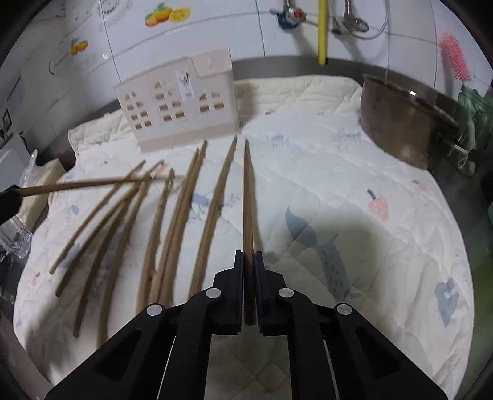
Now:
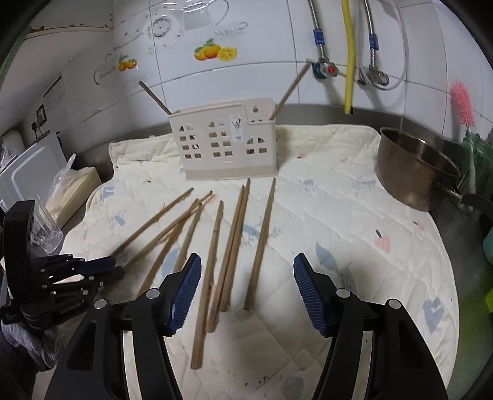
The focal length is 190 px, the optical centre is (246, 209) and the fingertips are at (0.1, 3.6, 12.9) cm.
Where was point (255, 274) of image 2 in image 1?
[201, 258]
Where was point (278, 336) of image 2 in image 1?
[234, 346]
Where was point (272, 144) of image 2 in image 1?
[230, 97]
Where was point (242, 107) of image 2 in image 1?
[189, 60]
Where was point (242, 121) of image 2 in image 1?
[191, 75]
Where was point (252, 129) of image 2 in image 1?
[203, 83]
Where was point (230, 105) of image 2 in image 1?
[176, 61]
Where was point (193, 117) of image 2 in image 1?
[138, 81]
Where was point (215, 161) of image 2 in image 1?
[167, 126]
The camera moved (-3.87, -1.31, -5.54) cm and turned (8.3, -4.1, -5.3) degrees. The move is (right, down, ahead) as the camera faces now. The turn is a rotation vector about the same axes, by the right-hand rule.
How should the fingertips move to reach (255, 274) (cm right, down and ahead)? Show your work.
In image 1: (201, 258)
Lens distortion: small
With the camera's turn undone = (201, 258) rotated by (-8.3, 4.1, 5.3) degrees = (208, 284)
Disparity in x = 208 − 255 = -47 px
Pixels from centre = 208 − 246 = -38 px
Depth = (focal length × move right − pixels from centre × move ahead) ÷ disparity = (190 × (-3.87) − (-38) × (-5.54)) ÷ (-47) = (-735.3 − 210.52) ÷ (-47) = -945.82 ÷ (-47) = 20.1 cm
Right of the camera ≈ 1.0 cm
Down from the camera ≈ 7.2 cm
Offset = (right, down, depth) − fingertips = (1.0, 7.2, 20.1) − (0.1, 3.6, 12.9) = (0.9, 3.6, 7.2) cm
Between the fingers? no
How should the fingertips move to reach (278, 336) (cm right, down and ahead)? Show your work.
In image 1: (234, 346)
Lens distortion: large, but it mostly cancels out here
With the camera's turn undone = (234, 346) rotated by (-8.3, 4.1, 5.3) degrees = (231, 391)
Disparity in y = 391 − 336 = 55 px
Pixels from centre = 391 − 209 = 182 px
Depth = (focal length × move down − pixels from centre × move ahead) ÷ disparity = (190 × (-1.31) − 182 × (-5.54)) ÷ 55 = (-248.9 − (-1008.28)) ÷ 55 = 759.38 ÷ 55 = 13.8 cm
Right of the camera ≈ 2.9 cm
Down from the camera ≈ 11.2 cm
Offset = (right, down, depth) − fingertips = (2.9, 11.2, 13.8) − (0.1, 3.6, 12.9) = (2.8, 7.6, 0.9) cm
Between the fingers? no
